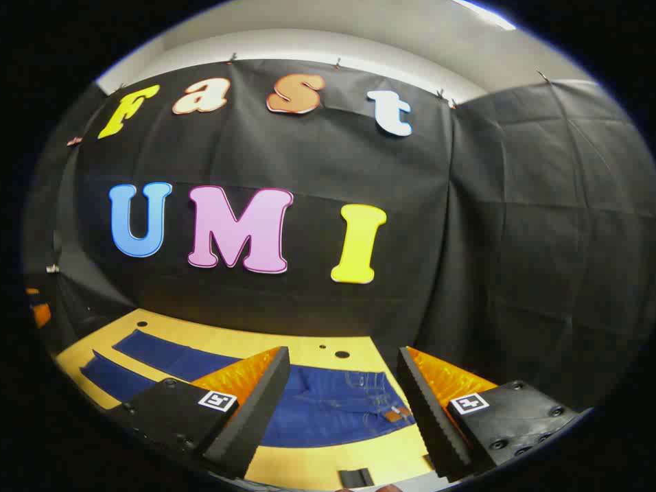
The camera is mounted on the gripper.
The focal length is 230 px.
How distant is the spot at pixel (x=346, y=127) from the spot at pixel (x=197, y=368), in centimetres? Around 116.5 cm, point to point.
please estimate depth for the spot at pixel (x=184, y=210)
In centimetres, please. That's 68.9 cm.
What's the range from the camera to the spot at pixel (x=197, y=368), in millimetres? Its depth is about 468 mm.
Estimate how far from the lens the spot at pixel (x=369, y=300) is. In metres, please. About 0.923 m from the camera.
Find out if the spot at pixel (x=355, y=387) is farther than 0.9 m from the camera No.
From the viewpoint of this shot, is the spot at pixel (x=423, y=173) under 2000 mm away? Yes.
